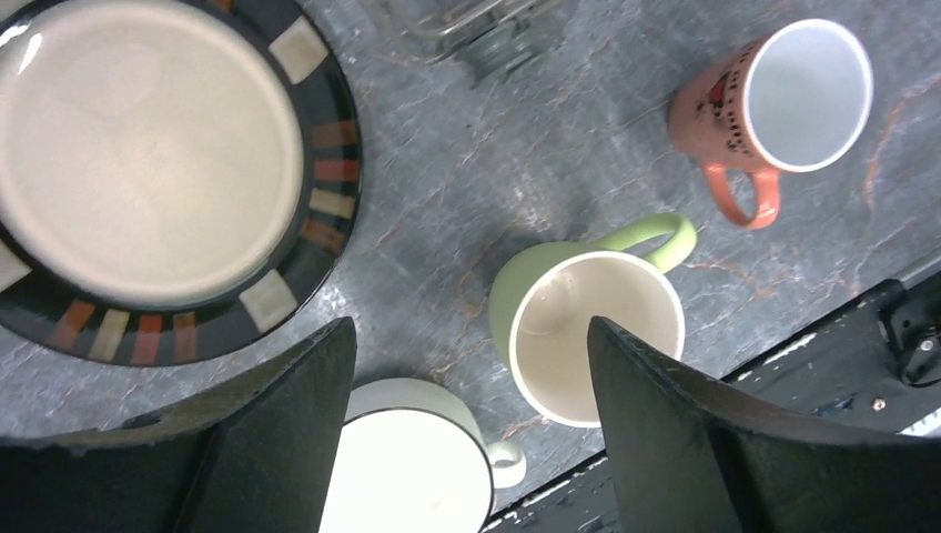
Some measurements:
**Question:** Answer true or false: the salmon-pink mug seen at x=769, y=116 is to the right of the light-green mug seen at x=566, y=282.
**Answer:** true

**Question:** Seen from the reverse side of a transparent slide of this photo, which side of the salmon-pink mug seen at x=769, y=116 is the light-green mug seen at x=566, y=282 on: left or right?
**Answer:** right

